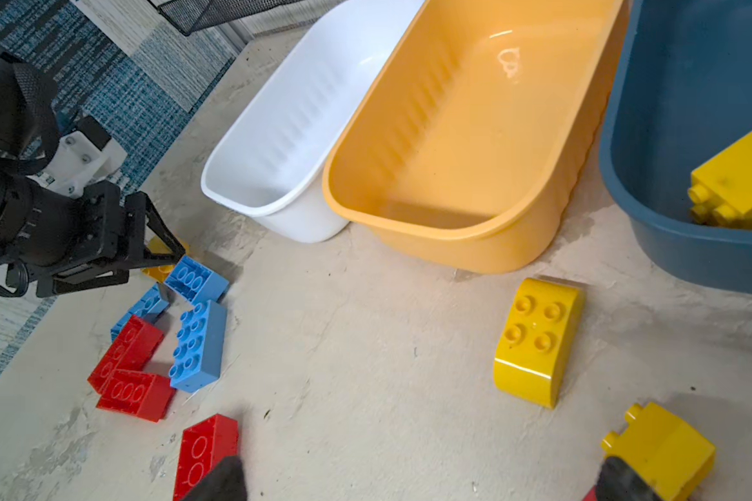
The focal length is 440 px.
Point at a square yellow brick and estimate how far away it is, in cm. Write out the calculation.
Location: (538, 333)
Edge pixels: (503, 331), (569, 350)
Apparent span = sqrt((569 - 503)^2 + (350 - 331)^2) = 69 px
Physical span ≈ 3.4 cm
Distance from the camera = focal length * physical span / apparent span = 440 * 3.4 / 69 = 21.7 cm
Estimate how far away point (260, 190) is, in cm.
44.2
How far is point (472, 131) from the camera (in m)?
0.349
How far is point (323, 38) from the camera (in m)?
0.467
